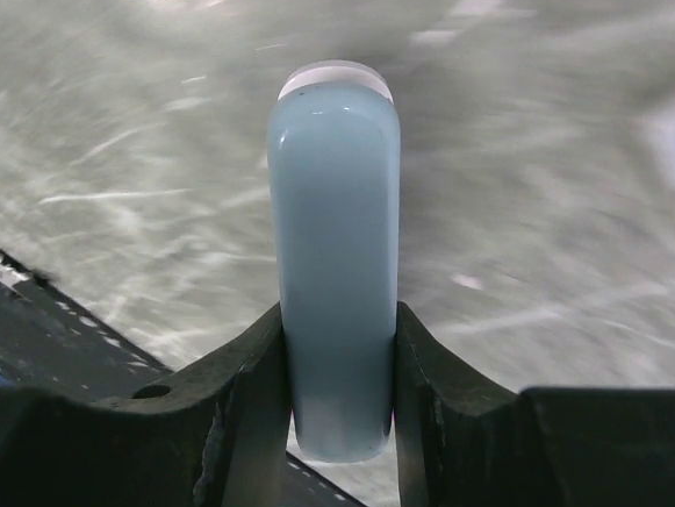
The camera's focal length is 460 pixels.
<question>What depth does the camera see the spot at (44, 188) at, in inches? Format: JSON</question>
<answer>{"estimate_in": 6.4}</answer>
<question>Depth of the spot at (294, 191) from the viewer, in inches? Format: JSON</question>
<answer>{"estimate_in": 3.8}</answer>
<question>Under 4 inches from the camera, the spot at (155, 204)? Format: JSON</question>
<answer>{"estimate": false}</answer>
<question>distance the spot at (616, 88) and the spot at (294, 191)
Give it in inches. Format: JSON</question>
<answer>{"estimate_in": 4.4}</answer>
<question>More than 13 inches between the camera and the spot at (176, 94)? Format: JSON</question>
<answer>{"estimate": false}</answer>
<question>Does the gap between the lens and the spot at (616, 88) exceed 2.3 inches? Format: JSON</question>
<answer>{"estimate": true}</answer>
